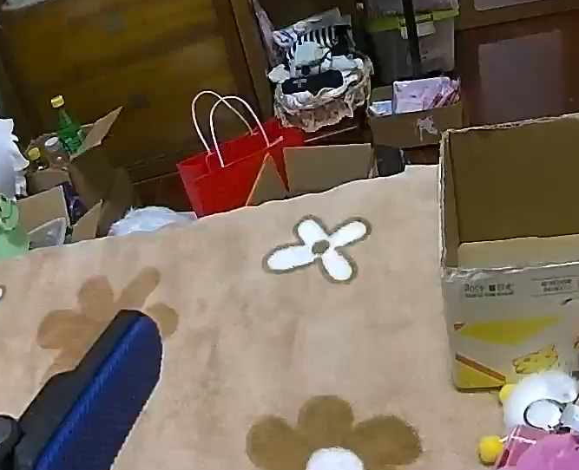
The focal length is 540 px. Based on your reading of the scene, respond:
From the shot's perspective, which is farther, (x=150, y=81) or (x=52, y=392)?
(x=150, y=81)

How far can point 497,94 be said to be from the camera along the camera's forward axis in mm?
1521

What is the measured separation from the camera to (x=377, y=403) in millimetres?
340

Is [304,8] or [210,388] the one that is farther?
[304,8]

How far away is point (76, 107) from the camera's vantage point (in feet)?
4.817

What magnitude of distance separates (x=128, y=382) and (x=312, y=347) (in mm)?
301

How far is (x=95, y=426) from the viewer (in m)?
0.086

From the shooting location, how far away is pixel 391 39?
1.534 metres

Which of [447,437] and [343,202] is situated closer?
[447,437]

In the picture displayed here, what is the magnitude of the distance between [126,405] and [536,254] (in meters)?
0.363

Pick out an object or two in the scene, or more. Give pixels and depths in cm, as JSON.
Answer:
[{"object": "red bag", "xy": [232, 168], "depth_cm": 94.3}, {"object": "blanket", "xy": [236, 376], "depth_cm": 38.5}]

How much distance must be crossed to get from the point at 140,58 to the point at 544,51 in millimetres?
1374

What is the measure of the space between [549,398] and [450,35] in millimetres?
1536

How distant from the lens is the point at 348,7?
152.1cm

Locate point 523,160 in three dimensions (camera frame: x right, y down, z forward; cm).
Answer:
(16.7, -5.1, 35.5)

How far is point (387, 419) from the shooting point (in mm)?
328

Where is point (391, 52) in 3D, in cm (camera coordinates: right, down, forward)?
(30.4, -55.5, 154.3)

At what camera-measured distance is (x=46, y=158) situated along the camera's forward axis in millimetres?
1170
